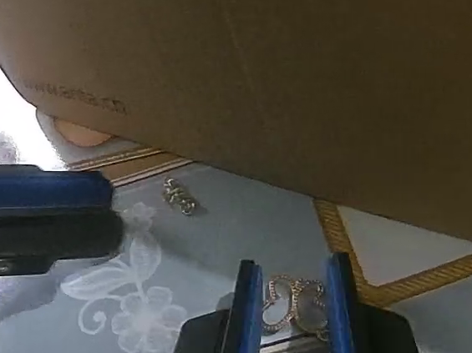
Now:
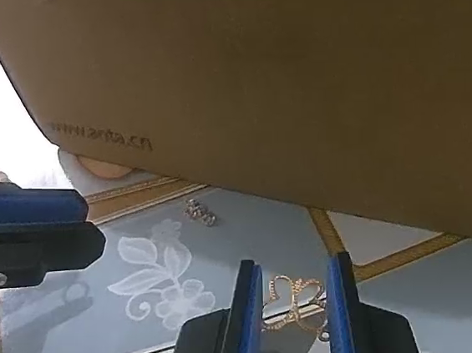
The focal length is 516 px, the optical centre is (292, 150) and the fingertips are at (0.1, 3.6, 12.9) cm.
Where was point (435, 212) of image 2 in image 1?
out of view
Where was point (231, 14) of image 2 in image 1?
out of view
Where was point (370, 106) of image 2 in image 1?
[409, 66]
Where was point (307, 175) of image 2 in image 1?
[318, 154]
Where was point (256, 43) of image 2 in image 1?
out of view
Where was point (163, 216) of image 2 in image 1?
[136, 199]
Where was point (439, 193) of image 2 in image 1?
out of view
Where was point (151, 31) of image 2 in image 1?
out of view
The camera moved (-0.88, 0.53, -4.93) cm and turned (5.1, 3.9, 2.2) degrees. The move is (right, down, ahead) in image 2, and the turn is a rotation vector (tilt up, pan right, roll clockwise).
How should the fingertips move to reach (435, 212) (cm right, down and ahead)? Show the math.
Match in image 1: out of view, so can't triangulate
Estimated depth: about 17.2 cm
Right of the camera = (x - centre x) * depth / focal length = (435 - 292) * 17.2 / 516 = 4.8 cm
Down from the camera = (y - centre y) * depth / focal length = (212 - 150) * 17.2 / 516 = 2.1 cm
Offset = (right, down, depth) - fingertips = (4.8, 2.1, 17.2) - (0.1, 3.6, 12.9) = (4.7, -1.5, 4.3) cm
Is that point where the fingertips would close? no
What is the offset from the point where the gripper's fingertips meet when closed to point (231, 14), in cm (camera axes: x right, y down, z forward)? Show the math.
Match in image 1: out of view, so can't triangulate
Estimated depth: about 14.7 cm
Right of the camera = (x - centre x) * depth / focal length = (231 - 292) * 14.7 / 516 = -1.7 cm
Down from the camera = (y - centre y) * depth / focal length = (14 - 150) * 14.7 / 516 = -3.9 cm
Offset = (right, down, depth) - fingertips = (-1.7, -3.9, 14.7) - (0.1, 3.6, 12.9) = (-1.8, -7.5, 1.8) cm
Is that point where the fingertips would close? no
